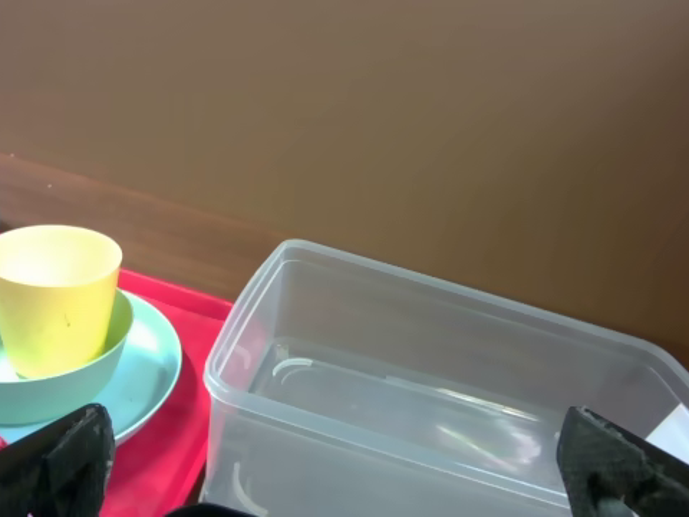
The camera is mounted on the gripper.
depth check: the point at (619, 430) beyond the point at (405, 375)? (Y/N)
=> N
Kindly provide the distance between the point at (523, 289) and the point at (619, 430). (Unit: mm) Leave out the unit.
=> 593
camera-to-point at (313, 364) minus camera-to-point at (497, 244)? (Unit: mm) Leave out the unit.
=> -222
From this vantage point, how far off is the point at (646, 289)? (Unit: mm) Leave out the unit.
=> 624
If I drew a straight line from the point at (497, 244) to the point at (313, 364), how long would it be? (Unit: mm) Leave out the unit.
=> 336
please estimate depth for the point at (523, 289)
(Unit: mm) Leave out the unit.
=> 641
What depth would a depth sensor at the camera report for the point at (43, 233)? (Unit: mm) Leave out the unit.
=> 299
